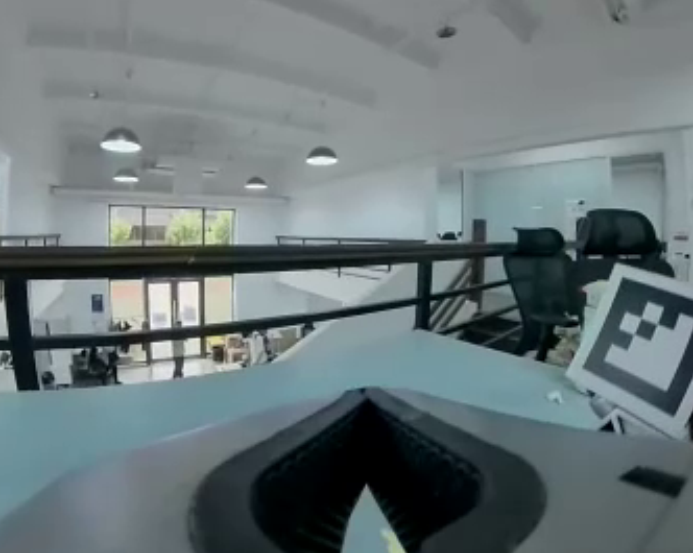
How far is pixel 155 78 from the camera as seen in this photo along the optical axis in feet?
12.137

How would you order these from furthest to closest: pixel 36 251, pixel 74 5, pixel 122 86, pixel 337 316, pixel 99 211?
pixel 99 211, pixel 122 86, pixel 74 5, pixel 337 316, pixel 36 251

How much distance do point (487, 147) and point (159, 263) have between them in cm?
467.7

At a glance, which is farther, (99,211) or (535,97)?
(99,211)

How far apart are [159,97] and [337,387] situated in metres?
5.825

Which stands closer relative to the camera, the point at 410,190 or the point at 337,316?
the point at 337,316

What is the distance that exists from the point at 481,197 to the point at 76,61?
709.1 cm

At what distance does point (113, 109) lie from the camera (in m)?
4.161

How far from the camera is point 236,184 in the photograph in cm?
648.9

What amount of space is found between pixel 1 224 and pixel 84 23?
10.370 ft

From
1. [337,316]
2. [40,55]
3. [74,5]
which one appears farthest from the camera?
[40,55]

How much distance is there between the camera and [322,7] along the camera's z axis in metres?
2.935

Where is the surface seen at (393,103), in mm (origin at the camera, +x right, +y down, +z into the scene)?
(931, -3076, 5123)

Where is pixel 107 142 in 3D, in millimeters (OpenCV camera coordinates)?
(-2997, -1660, 2990)

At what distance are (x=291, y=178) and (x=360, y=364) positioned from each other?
21.997 feet

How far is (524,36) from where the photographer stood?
3.095 meters

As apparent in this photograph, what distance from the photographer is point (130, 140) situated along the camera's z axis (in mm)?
3146

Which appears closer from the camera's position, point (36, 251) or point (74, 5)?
point (36, 251)

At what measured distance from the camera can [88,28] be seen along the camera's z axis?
2.347 metres

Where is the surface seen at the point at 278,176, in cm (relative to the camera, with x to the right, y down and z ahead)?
(-153.6, -231.9, 680.6)

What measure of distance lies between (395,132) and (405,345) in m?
5.119

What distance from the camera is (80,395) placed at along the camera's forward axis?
0.451 m

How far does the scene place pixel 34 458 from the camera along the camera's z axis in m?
0.270
